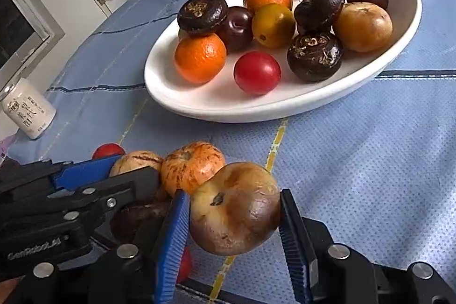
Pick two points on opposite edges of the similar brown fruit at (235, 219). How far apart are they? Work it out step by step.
True size ≈ 4.0 cm
Edges: (235, 162), (235, 255)
Size in pixels = 255 - 162 = 93 px
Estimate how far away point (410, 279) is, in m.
0.061
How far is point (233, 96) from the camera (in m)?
0.220
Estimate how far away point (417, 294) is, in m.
0.054
